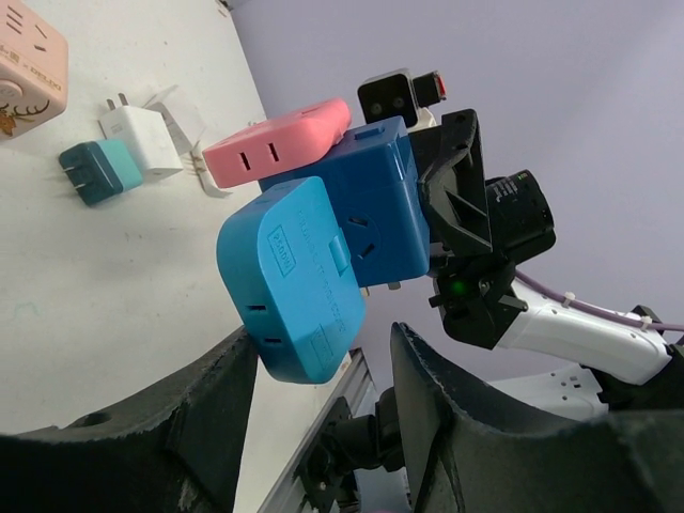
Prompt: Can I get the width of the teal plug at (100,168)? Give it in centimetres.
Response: around 4.7 centimetres

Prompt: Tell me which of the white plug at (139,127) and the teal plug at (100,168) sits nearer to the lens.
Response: the teal plug

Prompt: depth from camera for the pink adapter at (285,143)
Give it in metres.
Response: around 0.158 metres

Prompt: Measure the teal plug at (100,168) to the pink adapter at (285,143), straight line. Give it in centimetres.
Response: around 20.8 centimetres

